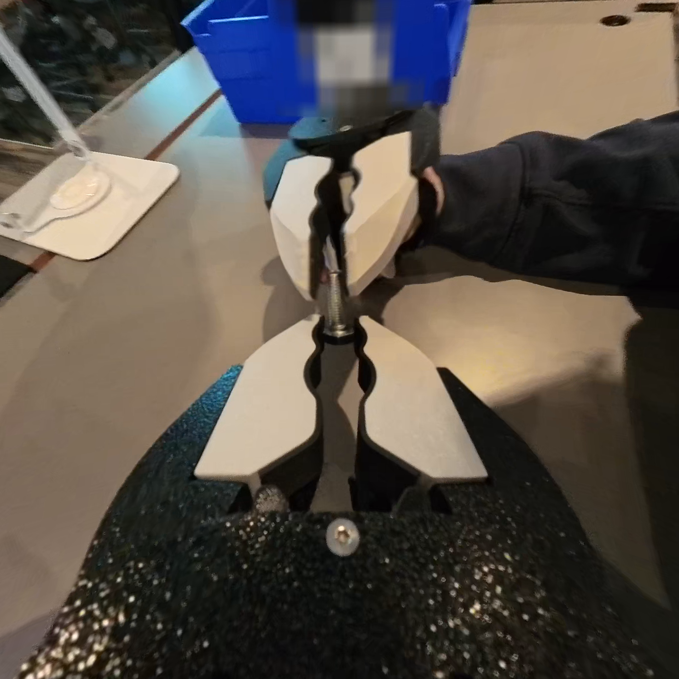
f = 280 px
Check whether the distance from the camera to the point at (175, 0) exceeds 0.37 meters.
yep
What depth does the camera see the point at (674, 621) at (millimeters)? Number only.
136
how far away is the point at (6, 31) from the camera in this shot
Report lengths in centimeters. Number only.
169.9
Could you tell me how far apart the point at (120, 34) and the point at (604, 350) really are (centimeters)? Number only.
370.7
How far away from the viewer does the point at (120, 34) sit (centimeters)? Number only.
225.3
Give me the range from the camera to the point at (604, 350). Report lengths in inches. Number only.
7.8
